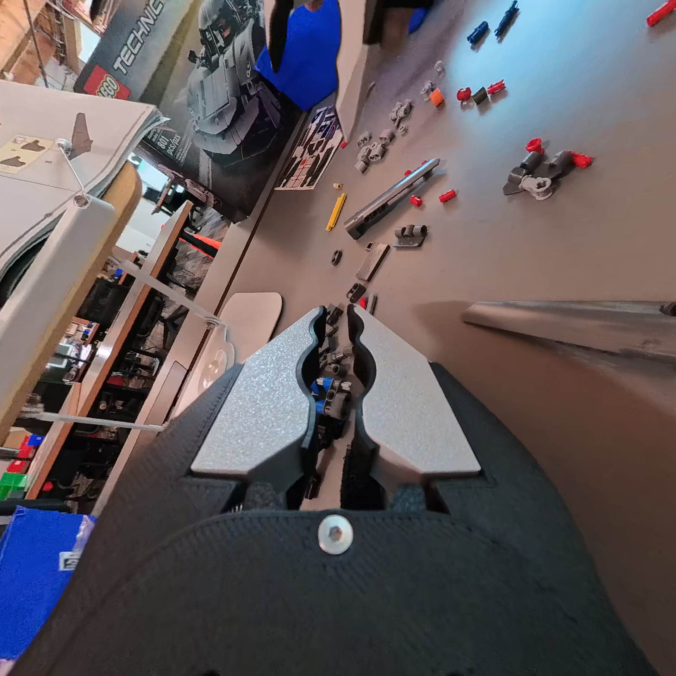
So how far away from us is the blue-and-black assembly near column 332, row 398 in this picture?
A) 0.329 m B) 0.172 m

B

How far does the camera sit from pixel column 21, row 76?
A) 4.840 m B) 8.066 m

A

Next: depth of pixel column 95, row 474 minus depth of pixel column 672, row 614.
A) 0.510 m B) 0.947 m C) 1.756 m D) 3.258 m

D

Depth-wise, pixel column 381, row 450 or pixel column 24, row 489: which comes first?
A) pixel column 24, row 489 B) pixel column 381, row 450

B

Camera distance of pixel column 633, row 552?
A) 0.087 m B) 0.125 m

A

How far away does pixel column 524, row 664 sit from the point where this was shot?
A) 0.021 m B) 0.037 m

B

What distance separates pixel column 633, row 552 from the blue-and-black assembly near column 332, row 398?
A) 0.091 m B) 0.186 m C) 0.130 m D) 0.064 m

C

